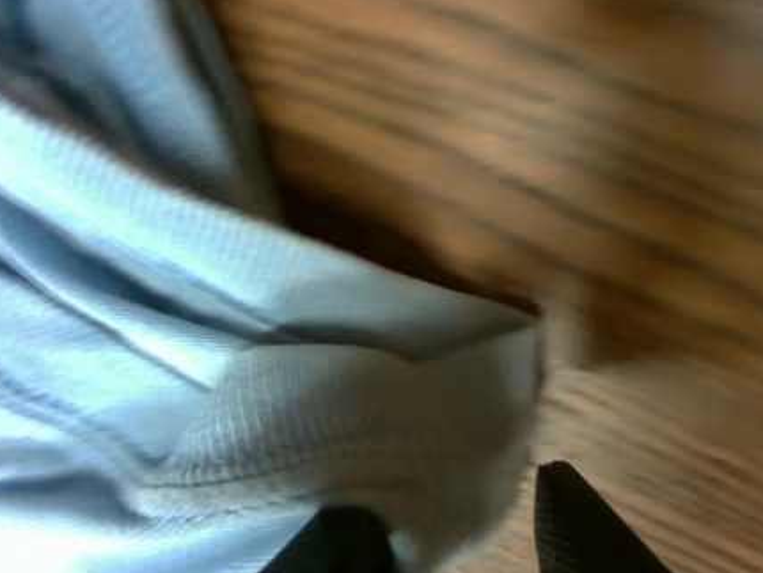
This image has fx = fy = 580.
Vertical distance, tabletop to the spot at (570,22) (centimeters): 0
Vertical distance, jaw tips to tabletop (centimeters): 3
